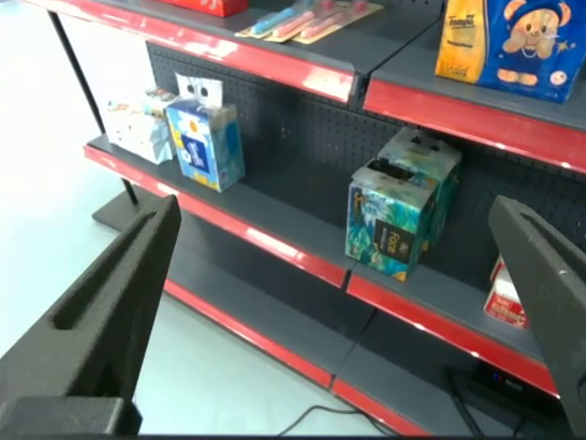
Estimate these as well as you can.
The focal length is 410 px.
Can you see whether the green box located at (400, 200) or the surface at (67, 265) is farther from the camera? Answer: The surface at (67, 265), I'd say.
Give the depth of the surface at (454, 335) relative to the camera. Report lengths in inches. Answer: It's 27.5 inches away.
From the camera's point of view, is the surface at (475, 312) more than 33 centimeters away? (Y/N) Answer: Y
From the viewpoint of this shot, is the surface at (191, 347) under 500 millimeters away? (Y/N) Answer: N
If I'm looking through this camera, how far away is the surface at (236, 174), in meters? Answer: The surface at (236, 174) sits about 0.972 meters away.
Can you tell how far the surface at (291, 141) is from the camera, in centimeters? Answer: Its depth is about 105.2 centimeters.
